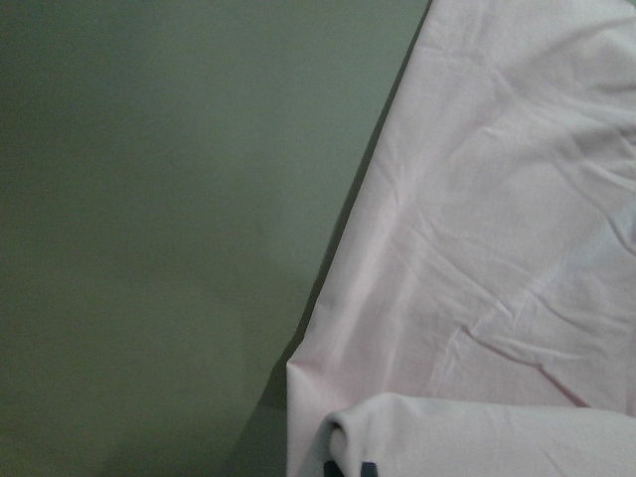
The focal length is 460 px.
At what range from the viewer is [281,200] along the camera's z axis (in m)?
0.277

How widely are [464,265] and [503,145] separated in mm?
84

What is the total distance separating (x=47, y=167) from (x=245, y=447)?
7.59 inches

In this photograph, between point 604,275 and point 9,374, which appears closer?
point 9,374

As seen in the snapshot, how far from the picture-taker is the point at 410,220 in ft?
0.944

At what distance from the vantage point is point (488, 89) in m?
0.303

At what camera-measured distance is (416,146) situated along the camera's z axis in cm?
29.2

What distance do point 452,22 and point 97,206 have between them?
0.815 ft

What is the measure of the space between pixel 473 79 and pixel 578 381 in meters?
0.209

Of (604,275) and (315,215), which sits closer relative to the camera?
(315,215)

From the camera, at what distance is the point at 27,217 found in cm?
25.2

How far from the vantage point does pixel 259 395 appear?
0.267m

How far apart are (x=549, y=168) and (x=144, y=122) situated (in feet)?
0.845

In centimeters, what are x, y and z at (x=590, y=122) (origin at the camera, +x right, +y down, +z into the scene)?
(18.6, -8.1, 31.5)

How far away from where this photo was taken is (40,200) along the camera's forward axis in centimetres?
25.4

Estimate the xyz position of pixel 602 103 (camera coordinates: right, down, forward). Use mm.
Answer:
(196, -95, 318)

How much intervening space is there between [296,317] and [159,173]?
0.378 ft

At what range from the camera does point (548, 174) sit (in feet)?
1.008

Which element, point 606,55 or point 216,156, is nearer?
point 216,156

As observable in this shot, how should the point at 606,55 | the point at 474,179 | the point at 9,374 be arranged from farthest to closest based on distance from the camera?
the point at 606,55 > the point at 474,179 > the point at 9,374

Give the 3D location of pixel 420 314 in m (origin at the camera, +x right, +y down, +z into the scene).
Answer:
(0.062, 0.045, 0.282)

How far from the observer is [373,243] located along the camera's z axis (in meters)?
0.283

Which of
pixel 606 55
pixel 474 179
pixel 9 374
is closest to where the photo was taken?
pixel 9 374
